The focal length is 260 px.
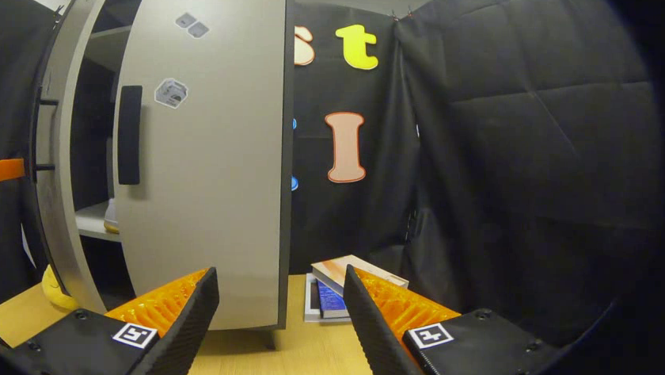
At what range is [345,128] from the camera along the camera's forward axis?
104.2 centimetres

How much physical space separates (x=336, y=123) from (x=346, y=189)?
31.9 centimetres

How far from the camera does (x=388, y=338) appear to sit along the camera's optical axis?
0.080 meters

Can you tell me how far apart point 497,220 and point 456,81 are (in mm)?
551

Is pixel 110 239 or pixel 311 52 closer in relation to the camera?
pixel 110 239

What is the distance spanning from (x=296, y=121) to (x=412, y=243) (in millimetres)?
804

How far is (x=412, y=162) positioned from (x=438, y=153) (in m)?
0.163

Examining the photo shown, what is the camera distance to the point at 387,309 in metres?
0.104

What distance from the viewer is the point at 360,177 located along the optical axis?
3.566 ft

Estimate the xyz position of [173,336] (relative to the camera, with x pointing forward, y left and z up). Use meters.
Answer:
(0.066, 0.054, -0.066)

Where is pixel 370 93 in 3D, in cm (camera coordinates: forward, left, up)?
(104.8, -18.1, 46.4)

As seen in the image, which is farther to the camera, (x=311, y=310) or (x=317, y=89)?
(x=317, y=89)

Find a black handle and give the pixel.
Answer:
[129, 135]

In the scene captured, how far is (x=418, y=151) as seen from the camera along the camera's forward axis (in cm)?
107.3

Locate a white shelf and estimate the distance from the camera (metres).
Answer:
(91, 221), 0.352 metres

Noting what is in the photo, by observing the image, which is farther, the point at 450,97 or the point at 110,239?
the point at 450,97

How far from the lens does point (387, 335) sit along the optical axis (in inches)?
3.22

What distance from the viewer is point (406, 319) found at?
9.4 cm

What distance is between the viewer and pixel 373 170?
3.600 ft

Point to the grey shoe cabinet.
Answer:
[206, 136]
